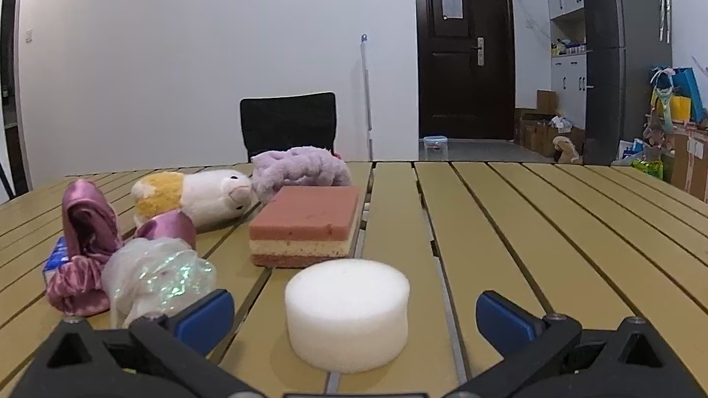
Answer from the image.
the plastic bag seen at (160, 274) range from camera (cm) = 15.5
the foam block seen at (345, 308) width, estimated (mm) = 55
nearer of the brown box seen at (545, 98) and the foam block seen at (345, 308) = foam block
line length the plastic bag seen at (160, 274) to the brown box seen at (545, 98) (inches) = 166.5
